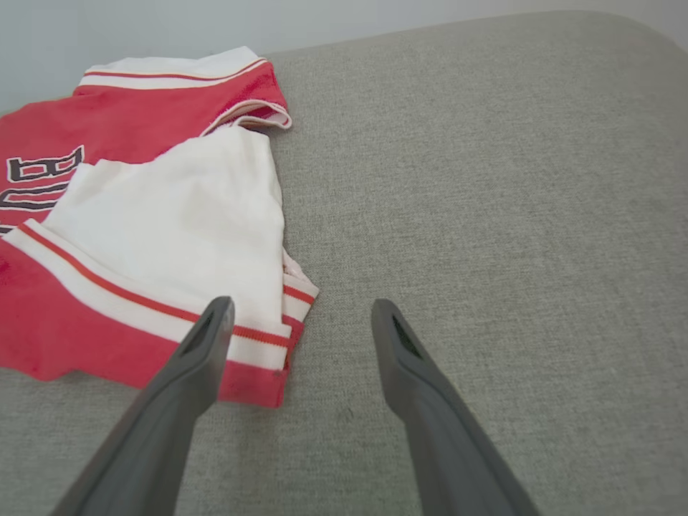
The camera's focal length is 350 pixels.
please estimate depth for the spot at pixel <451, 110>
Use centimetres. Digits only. 22
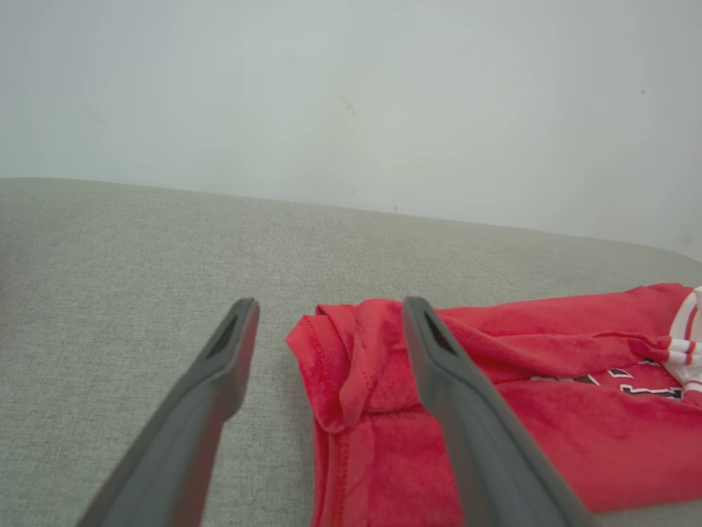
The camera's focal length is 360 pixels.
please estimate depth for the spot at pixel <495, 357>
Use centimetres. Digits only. 21
